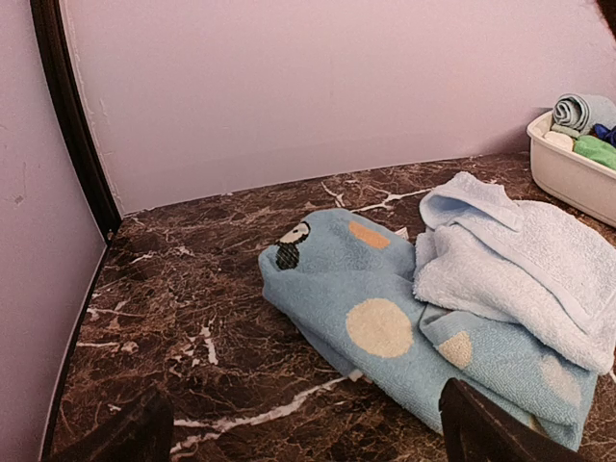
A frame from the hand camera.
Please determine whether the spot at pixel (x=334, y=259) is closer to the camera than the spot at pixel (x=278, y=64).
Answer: yes
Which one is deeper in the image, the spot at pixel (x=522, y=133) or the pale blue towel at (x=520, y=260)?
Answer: the spot at pixel (x=522, y=133)
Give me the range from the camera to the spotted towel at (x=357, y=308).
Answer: roughly 8.3 in
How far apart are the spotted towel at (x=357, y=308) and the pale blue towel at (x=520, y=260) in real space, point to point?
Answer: roughly 5.3 in
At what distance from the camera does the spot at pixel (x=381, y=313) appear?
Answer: roughly 8.2 in
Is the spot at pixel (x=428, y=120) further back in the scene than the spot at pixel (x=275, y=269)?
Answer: yes
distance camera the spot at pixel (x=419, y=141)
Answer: roughly 19.2 in
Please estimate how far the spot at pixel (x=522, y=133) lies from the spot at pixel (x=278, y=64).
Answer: roughly 18.4 in
